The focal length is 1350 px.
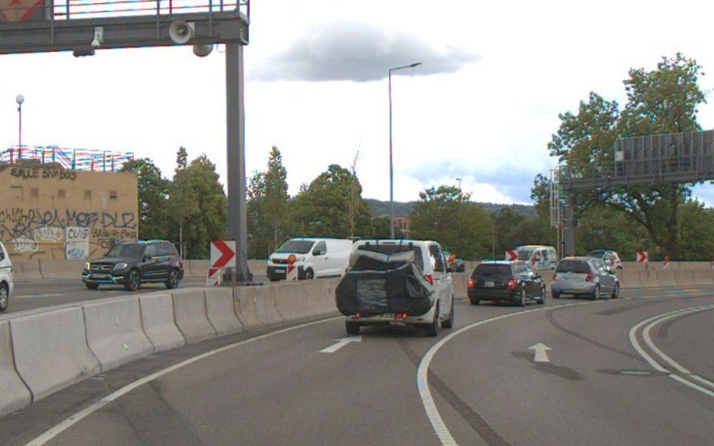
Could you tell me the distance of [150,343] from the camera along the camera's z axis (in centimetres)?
2055

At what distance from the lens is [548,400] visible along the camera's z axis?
617 inches

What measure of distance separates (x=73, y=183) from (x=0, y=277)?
27355 millimetres

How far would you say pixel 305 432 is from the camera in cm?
1210

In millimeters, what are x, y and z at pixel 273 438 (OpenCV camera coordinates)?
(-728, 1792, 11664)

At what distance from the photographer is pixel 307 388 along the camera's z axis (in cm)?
1604

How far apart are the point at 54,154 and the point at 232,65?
99.2ft

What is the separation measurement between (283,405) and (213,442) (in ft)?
9.99

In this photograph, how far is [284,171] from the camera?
7229 cm

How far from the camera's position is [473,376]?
60.7ft

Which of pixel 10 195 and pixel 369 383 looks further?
pixel 10 195

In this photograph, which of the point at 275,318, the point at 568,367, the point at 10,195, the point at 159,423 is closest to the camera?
the point at 159,423

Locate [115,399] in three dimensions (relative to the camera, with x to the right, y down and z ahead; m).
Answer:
(-2.61, 1.83, 14.45)

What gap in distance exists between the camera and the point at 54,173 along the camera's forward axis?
190 feet

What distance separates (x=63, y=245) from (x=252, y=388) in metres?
43.8

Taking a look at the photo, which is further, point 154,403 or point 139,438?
point 154,403

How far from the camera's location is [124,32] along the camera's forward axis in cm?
3019

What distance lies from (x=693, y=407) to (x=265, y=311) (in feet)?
49.2

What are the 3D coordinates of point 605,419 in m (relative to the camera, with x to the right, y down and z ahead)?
(2.53, 1.91, 13.85)

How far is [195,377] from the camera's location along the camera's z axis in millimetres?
17229

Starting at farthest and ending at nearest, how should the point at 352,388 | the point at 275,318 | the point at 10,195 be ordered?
the point at 10,195
the point at 275,318
the point at 352,388

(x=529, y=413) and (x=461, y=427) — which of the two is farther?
(x=529, y=413)

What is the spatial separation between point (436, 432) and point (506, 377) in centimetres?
646
